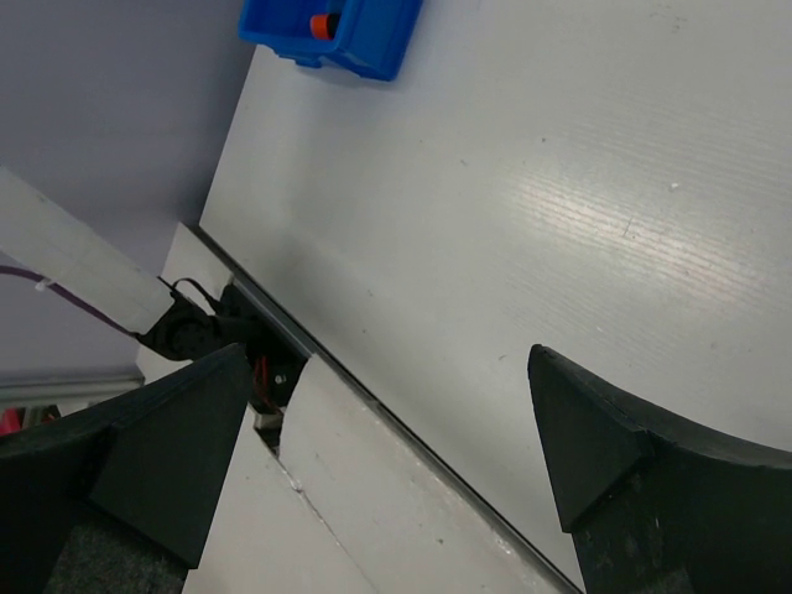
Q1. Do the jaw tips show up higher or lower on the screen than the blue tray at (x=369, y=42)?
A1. Lower.

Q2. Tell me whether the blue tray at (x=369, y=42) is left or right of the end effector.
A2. Left.

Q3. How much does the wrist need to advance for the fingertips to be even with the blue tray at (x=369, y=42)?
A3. 15.7 inches.

